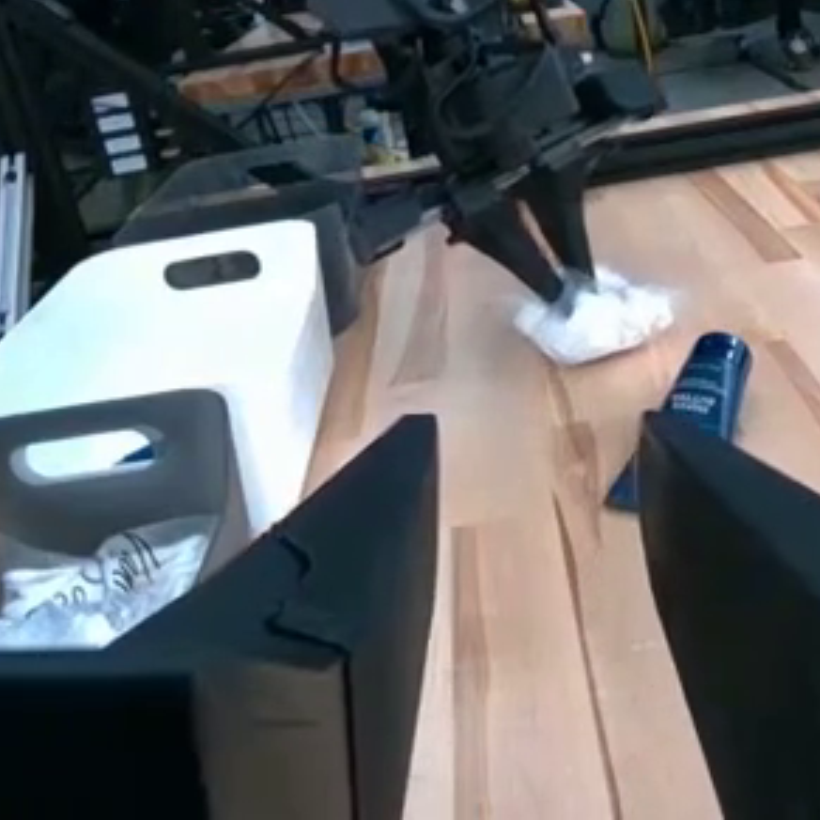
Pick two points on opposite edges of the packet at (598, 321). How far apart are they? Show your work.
True span ≈ 3.9 cm
Endpoints: (583, 287), (612, 354)
Span in pixels = √((612 − 583)² + (354 − 287)²) = 73 px
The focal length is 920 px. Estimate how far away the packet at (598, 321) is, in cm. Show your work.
Depth = focal length × true span / span in pixels = 920 × 3.9 / 73 = 49.2 cm
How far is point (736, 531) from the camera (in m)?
0.080
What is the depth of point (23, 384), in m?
0.393
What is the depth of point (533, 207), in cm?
50.0
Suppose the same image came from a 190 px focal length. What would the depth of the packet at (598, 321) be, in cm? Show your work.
Depth = focal length × true span / span in pixels = 190 × 3.9 / 73 = 10.2 cm
